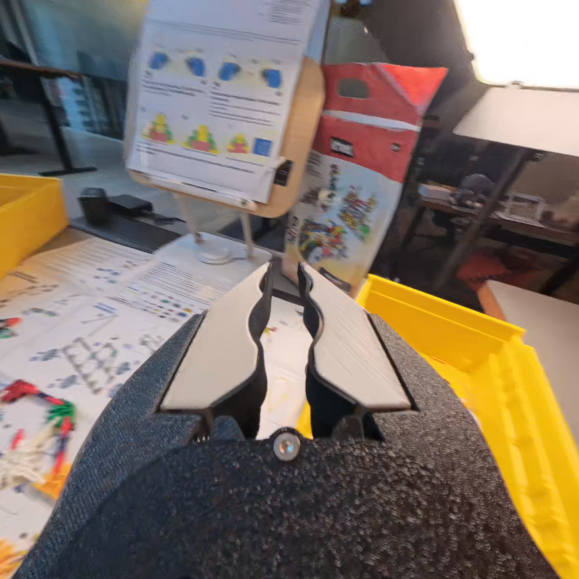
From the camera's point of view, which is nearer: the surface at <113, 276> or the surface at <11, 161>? surface at <113, 276>
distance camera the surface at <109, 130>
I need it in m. 4.67
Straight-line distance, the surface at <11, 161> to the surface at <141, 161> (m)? 3.99
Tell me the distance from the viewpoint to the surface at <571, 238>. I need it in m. 1.30
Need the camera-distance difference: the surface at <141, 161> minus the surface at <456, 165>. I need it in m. -1.51
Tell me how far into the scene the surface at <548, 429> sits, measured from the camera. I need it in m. 0.23
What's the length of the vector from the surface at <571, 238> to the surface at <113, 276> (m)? 2.04
